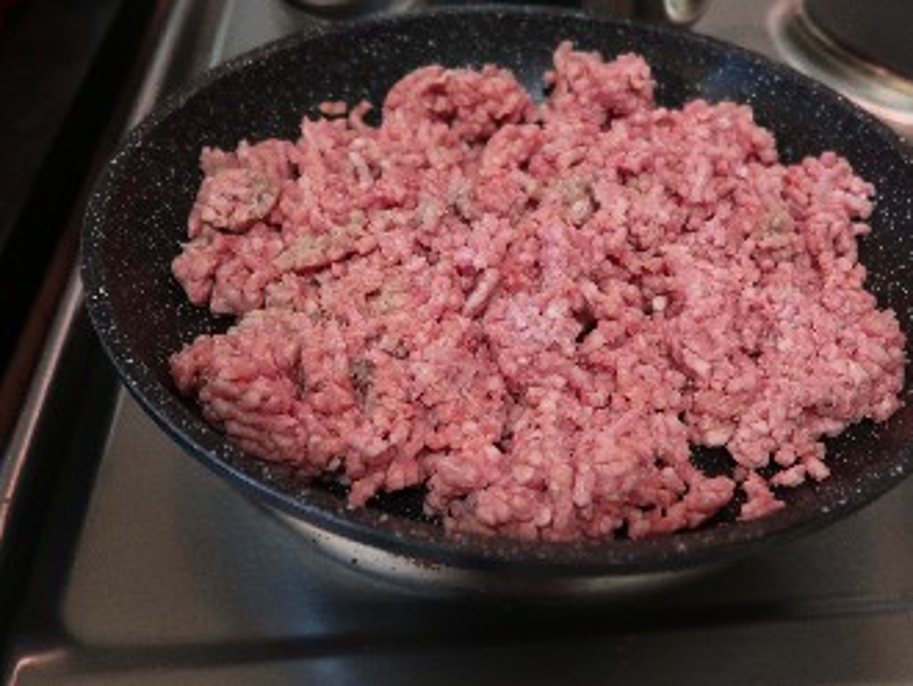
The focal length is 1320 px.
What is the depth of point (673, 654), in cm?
43.1
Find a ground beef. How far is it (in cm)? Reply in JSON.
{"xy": [538, 305], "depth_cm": 47.7}
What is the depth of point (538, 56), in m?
0.589
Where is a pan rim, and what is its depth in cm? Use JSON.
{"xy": [413, 529], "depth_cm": 37.1}
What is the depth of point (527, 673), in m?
0.422
